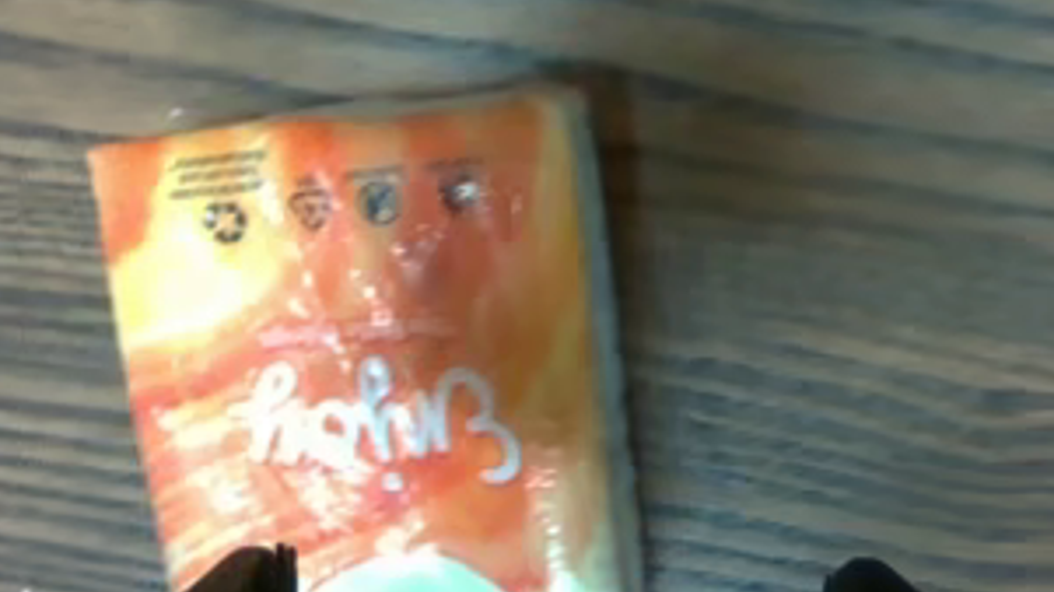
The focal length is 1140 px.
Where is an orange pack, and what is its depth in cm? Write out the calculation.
Location: (355, 253)
Edge pixels: (149, 479), (622, 424)
Apparent size = √((622 - 149)² + (479 - 424)²) = 476 px
Actual size ≈ 5.1 cm
Depth = focal length · actual size / apparent size = 1140 · 5.1 / 476 = 12.2 cm
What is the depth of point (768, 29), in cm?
13.5
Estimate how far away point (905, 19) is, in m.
0.133
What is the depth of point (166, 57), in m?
0.143
